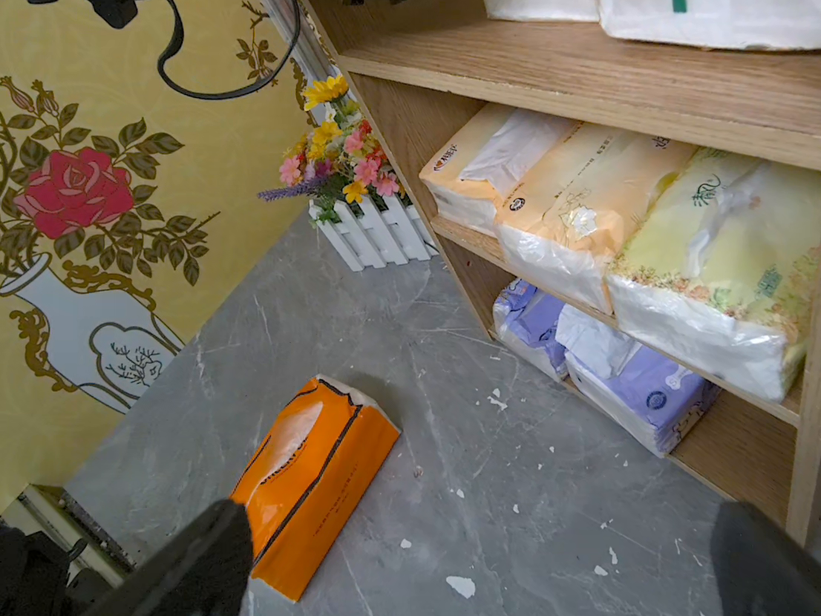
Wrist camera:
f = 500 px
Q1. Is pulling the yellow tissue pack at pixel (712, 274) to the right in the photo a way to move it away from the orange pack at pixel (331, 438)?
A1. yes

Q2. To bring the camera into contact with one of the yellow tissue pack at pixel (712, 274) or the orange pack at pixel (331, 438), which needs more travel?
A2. the orange pack

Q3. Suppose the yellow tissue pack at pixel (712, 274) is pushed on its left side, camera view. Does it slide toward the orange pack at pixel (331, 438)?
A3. no

